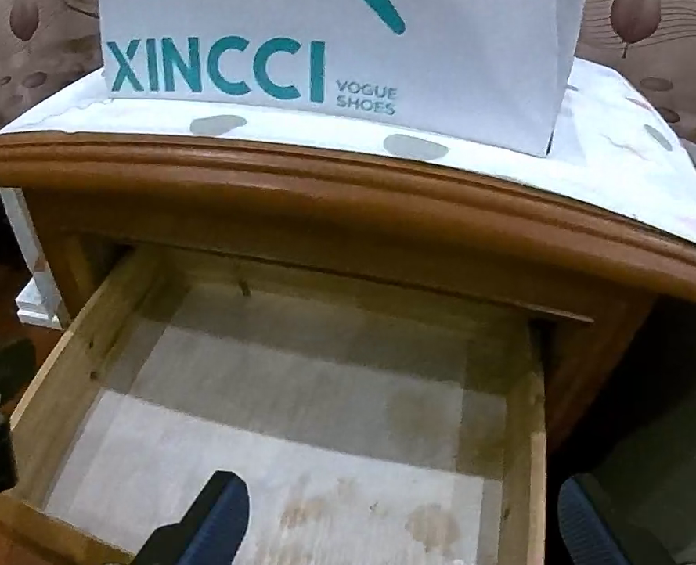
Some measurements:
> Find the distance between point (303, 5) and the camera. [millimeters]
approx. 225 millimeters
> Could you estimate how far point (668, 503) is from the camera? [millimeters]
approx. 291 millimeters
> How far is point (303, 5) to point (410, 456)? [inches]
approx. 12.3 inches
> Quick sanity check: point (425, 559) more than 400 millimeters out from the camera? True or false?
false
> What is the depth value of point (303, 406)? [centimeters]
approx. 37.8 centimeters
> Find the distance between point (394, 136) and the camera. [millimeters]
approx. 234 millimeters
